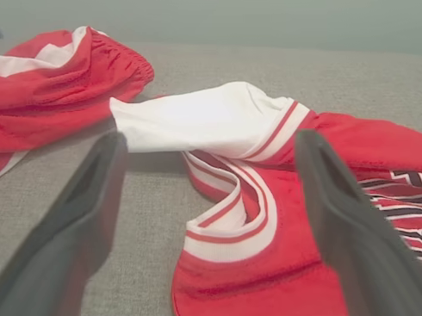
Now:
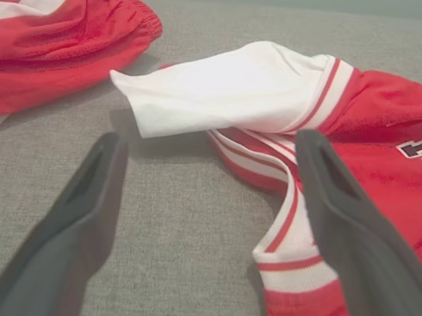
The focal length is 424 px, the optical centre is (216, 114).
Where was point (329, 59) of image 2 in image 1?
[288, 101]
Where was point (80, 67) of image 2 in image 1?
[86, 109]
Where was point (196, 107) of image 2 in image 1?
[181, 139]
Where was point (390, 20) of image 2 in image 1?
[356, 55]
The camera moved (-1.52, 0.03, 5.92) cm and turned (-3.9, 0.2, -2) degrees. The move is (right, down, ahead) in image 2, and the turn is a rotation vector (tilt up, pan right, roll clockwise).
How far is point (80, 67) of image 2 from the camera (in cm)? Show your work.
Same point in image 1: (86, 109)
Lens distortion: small
Corrected for the turn = (86, 109) rotated by (3.9, -0.2, 2) degrees = (85, 75)
Disparity in y = 75 - 67 = 8 px, too small to triangulate
Estimated depth ≈ 28.1 cm
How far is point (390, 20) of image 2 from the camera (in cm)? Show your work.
Same point in image 1: (356, 55)
Lens distortion: small
Corrected for the turn = (356, 55) rotated by (3.9, -0.2, 2) degrees = (358, 30)
Disparity in x = 358 - 390 = -32 px
Pixels from centre = 358 - 216 = 142 px
Depth = (focal length · move right - pixels from centre · move ahead) / disparity = (424 · (-1.52) - 142 · 5.92) / (-32) = (-644.48 - 840.64) / (-32) = -1485.12 / (-32) = 46.4 cm
